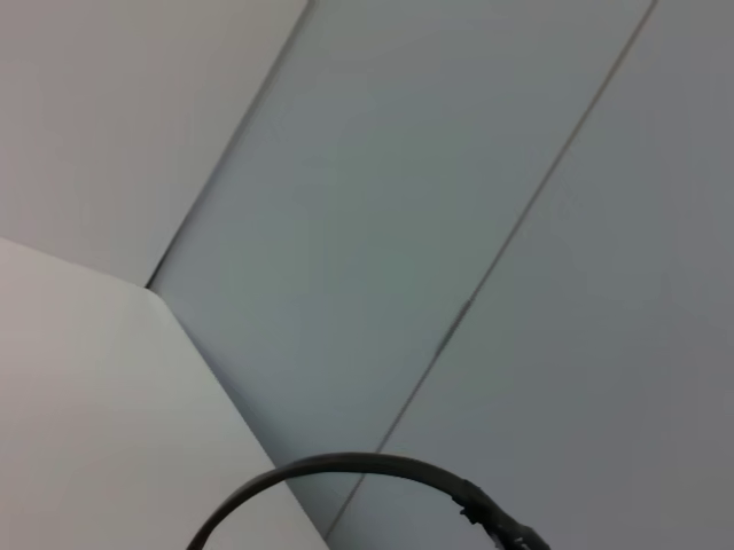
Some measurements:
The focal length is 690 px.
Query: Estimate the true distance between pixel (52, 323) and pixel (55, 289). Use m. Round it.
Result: I'd say 0.08 m.
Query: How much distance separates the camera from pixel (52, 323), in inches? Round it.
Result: About 23 in from the camera.
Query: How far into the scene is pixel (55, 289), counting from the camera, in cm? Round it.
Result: The depth is 65 cm.
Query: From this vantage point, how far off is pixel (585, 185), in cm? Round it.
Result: About 47 cm from the camera.
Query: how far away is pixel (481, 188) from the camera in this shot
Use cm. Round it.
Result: I'd say 53 cm.
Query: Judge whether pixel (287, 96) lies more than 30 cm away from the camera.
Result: yes
